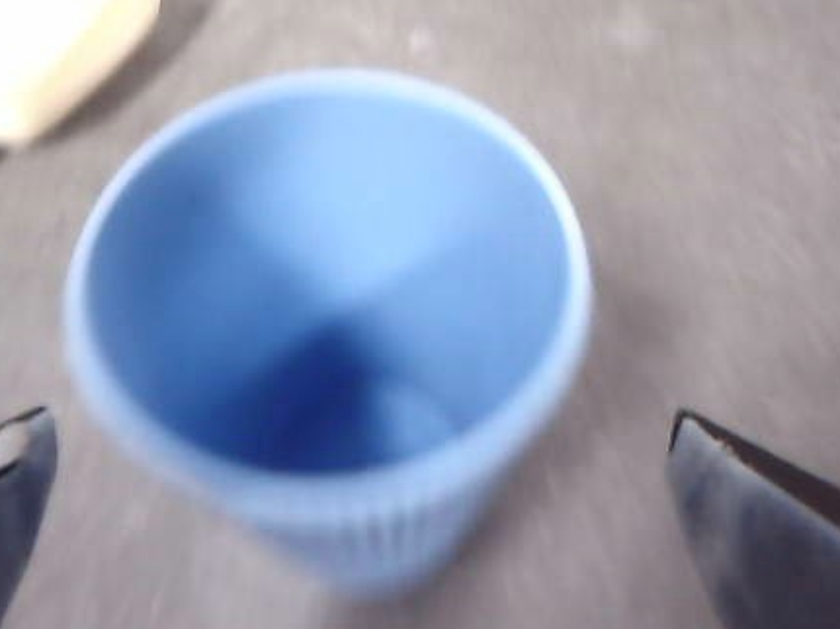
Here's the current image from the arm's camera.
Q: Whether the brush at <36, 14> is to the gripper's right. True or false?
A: False.
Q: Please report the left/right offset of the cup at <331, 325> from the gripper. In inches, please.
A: 0.3 in left.
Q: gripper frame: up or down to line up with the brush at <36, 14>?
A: Shift up.
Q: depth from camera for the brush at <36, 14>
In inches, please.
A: Depth: 10.5 in.
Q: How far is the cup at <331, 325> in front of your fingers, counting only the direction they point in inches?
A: 2.6 in more.
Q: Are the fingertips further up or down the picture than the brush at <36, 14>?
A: In the picture, the fingertips appear further down.
